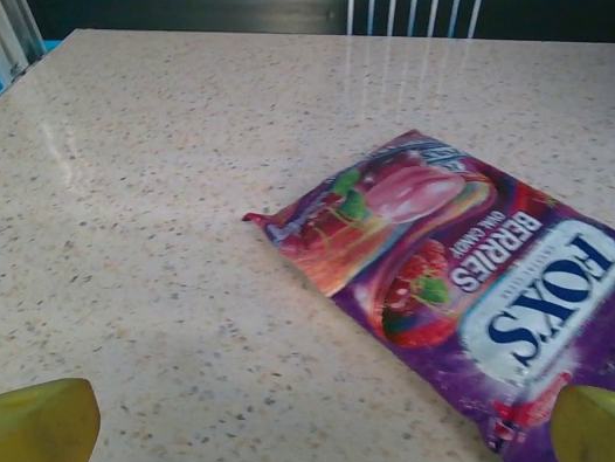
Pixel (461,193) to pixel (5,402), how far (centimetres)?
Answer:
18.8 cm
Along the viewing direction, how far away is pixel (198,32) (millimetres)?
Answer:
436 mm
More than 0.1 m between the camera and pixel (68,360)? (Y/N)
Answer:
Y
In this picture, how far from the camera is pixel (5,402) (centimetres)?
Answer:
8.0 cm
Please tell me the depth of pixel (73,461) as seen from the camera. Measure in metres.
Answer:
0.087 m
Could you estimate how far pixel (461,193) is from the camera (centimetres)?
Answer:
21.2 cm
